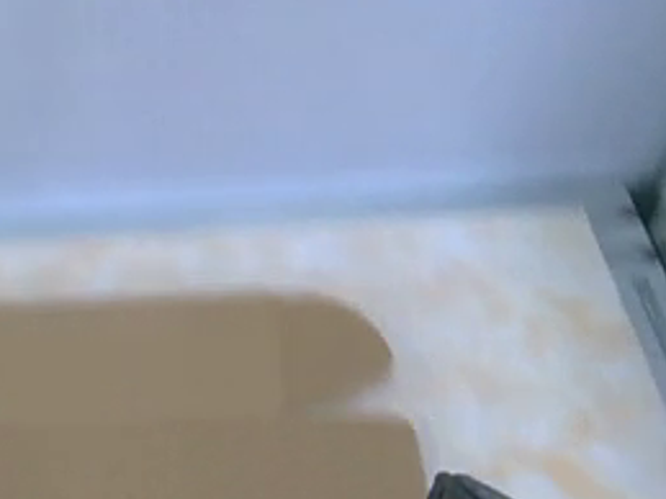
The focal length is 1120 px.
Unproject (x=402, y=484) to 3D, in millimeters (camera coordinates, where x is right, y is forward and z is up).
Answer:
(30, 519, -108)

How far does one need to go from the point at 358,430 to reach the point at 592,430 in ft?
0.37

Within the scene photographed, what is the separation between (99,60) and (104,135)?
0.162ft

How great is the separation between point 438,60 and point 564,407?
18.2cm

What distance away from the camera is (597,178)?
67.6 cm

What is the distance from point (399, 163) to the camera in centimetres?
63.8

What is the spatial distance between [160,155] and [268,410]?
0.15 meters

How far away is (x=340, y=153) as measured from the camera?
2.042ft

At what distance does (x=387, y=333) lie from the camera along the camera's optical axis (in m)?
0.57

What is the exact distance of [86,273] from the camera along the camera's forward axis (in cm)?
56.9

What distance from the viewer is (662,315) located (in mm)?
619

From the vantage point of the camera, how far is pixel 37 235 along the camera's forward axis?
58.2 centimetres

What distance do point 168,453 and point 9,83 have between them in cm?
19.6

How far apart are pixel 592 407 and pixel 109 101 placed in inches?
11.00

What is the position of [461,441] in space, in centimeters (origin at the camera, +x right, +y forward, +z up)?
(5.8, 53.9, -9.1)

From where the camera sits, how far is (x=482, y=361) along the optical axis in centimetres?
57.0

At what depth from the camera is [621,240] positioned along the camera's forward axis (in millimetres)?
653

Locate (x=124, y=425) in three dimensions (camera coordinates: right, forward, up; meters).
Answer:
(-0.099, 0.515, -0.083)

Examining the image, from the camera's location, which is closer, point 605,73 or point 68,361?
point 68,361
